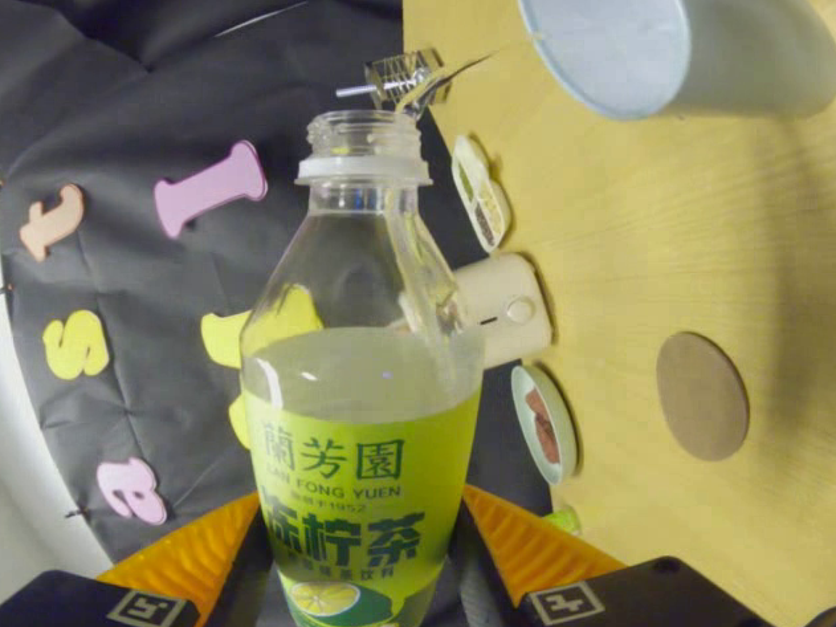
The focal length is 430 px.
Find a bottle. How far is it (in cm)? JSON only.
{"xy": [359, 346], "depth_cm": 8.7}
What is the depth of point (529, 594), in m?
0.06
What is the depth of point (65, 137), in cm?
90.3
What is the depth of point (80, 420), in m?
0.96
